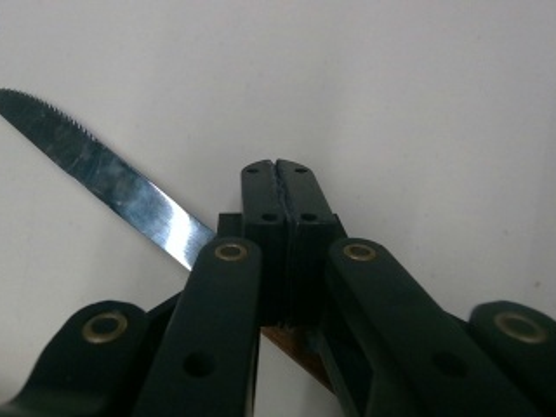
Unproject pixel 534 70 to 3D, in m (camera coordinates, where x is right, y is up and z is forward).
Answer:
(0.072, 0.039, 0.112)

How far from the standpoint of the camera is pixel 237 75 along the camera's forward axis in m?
0.122

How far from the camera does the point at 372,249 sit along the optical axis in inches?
3.13

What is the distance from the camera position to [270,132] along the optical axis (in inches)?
4.61

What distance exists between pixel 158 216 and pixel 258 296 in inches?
2.45

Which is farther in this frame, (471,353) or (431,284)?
(431,284)

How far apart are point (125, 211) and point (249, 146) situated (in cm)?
4.4

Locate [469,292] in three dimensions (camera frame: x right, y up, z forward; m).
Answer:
(0.050, -0.022, 0.102)

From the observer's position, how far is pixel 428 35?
0.118m

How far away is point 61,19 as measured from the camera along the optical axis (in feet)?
0.444

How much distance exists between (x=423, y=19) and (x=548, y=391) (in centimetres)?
10.6

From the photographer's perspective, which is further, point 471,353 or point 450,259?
point 450,259

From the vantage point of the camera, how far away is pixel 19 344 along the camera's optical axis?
11.2 cm

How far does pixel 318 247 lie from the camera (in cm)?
8.2

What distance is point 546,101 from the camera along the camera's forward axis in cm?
11.0

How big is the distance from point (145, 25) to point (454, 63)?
0.103 metres

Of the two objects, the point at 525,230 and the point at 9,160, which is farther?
the point at 9,160

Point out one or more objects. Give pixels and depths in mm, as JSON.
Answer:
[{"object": "blade", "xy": [96, 171], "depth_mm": 121}]
